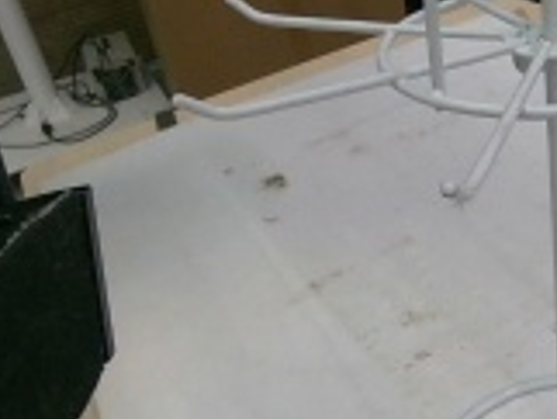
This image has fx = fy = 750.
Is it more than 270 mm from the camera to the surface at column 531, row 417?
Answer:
yes
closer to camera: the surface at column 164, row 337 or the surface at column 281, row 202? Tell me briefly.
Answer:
The surface at column 164, row 337.
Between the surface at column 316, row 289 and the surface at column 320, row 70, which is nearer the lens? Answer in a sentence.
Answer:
The surface at column 316, row 289 is closest.
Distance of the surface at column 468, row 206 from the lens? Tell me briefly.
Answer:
About 507 mm.
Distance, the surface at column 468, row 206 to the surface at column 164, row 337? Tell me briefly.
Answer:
About 217 mm apart.
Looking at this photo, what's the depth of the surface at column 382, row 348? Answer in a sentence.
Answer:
That's 413 mm.
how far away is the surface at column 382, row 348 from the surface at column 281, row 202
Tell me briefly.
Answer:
About 187 mm, straight-line.
